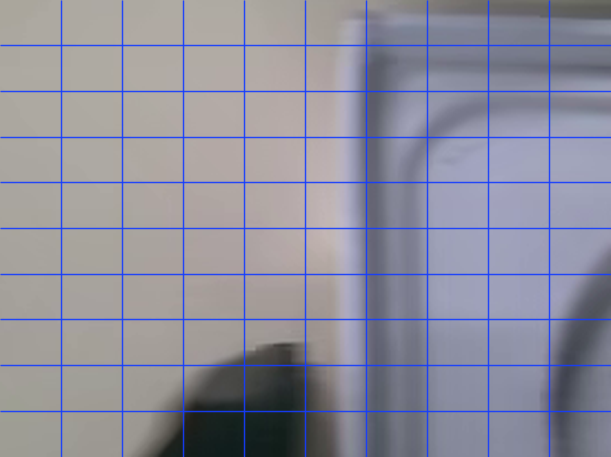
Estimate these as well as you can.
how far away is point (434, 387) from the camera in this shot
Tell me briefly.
About 103 mm.
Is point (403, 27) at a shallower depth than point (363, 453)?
nope
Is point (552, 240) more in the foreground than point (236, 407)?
nope
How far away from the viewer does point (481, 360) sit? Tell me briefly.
About 105 mm.
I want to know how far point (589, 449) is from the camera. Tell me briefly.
Depth: 101 mm.
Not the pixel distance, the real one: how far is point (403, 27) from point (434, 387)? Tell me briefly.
About 48 mm.
